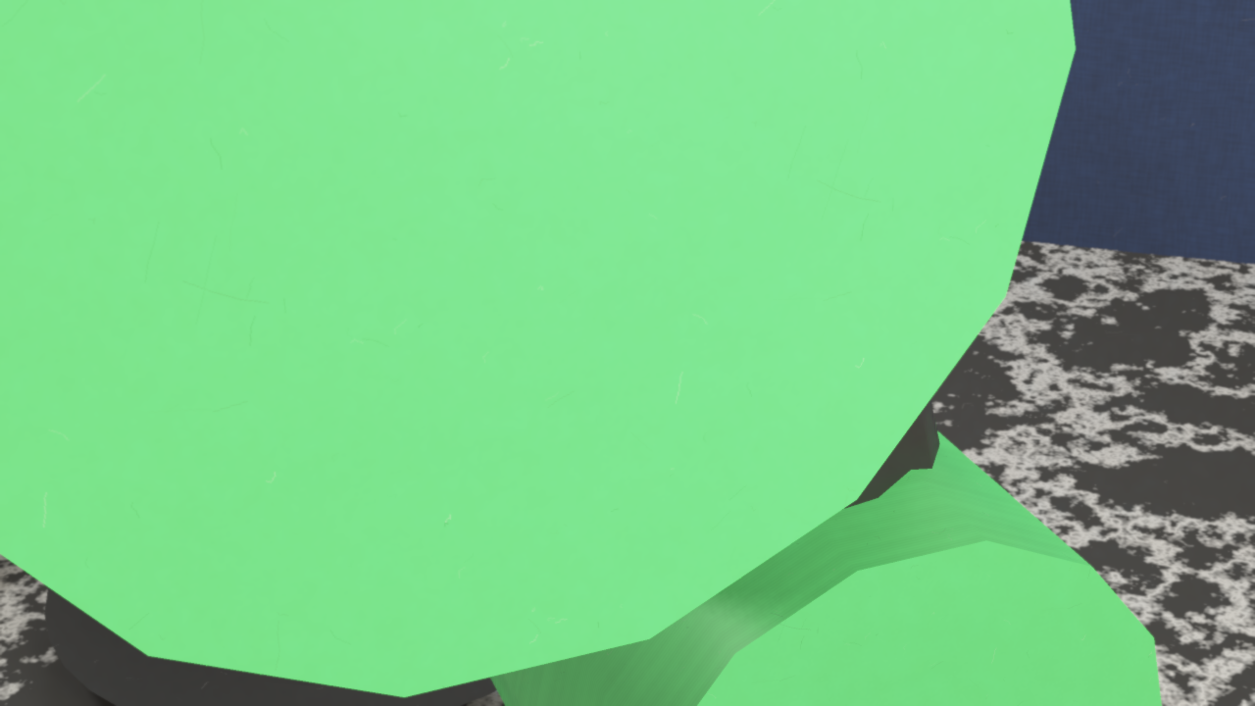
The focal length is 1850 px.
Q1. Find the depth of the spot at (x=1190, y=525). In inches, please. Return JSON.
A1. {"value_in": 27.5}

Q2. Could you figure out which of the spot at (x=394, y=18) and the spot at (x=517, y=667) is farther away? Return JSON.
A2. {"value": "spot at (x=517, y=667)"}

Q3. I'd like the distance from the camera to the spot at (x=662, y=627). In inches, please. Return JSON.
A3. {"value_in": 6.7}

